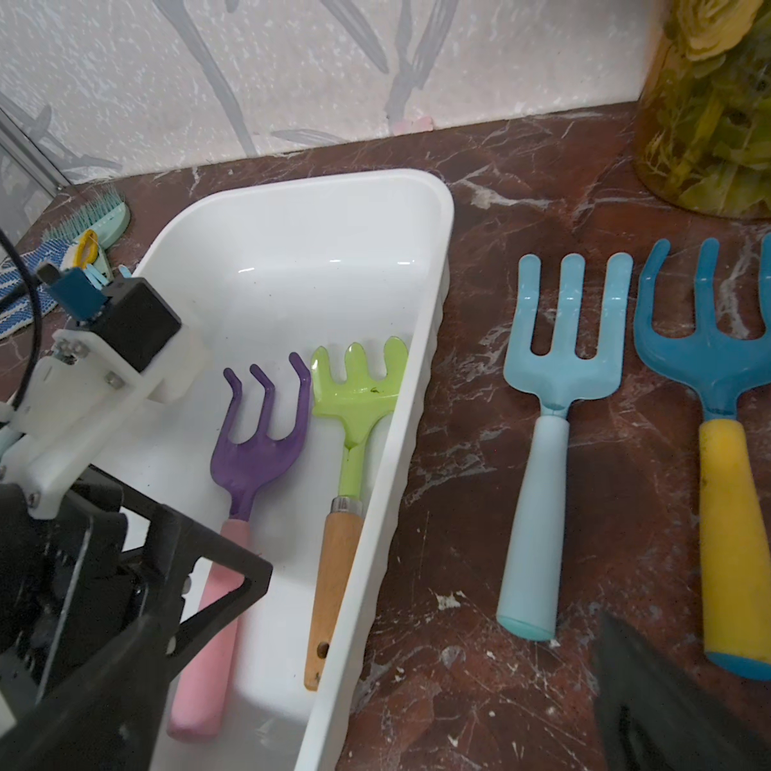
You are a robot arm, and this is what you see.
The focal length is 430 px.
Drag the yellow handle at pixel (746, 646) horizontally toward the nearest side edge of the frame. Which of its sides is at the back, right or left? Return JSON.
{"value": "left"}

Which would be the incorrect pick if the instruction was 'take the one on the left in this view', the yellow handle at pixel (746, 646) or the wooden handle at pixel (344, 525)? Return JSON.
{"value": "the yellow handle"}

